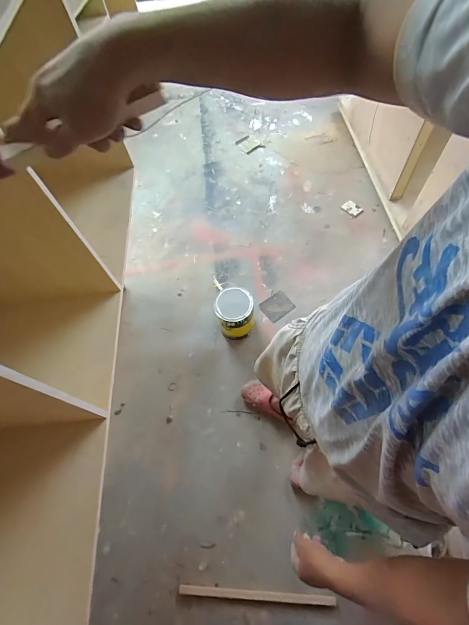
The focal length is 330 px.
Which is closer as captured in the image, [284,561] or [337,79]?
[337,79]

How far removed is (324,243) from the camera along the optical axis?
1.742m

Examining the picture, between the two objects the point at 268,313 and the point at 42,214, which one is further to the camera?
the point at 268,313

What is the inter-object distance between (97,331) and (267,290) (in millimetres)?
825

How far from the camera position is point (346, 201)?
1.828 m

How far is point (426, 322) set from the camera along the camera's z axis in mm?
238

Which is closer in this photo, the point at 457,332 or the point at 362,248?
the point at 457,332

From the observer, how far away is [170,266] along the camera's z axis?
1.721 meters

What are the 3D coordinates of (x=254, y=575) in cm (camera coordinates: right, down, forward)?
(6.8, 89.4, 110.7)

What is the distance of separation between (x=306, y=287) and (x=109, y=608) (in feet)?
4.815

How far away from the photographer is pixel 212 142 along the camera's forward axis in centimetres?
220.9

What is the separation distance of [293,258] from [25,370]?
126.6 cm

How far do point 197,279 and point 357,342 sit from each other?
1.364 meters

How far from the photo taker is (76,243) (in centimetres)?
99.8

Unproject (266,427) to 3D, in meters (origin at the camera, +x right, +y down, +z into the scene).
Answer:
(0.128, 0.465, 1.313)

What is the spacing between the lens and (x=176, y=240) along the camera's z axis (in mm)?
1810

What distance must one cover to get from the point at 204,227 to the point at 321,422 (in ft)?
5.221

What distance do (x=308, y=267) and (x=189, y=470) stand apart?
3.565 ft

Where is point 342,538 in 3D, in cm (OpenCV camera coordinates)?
(37.8, 79.1, 114.0)

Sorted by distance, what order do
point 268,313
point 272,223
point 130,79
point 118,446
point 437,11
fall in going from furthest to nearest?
point 272,223, point 268,313, point 118,446, point 130,79, point 437,11

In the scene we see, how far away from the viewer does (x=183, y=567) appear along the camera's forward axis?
3.763 ft

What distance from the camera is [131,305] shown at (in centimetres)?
159.9

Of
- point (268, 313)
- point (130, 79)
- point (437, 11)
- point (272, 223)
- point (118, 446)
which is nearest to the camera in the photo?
point (437, 11)
